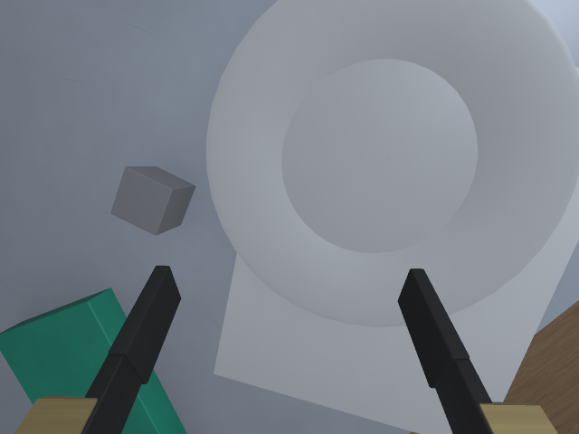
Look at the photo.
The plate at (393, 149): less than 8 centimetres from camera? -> no
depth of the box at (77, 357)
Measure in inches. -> Estimated at 7.6 inches.
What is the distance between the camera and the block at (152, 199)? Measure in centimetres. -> Estimated at 15.6 centimetres.
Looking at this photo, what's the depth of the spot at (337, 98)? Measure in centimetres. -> Estimated at 15.9 centimetres.
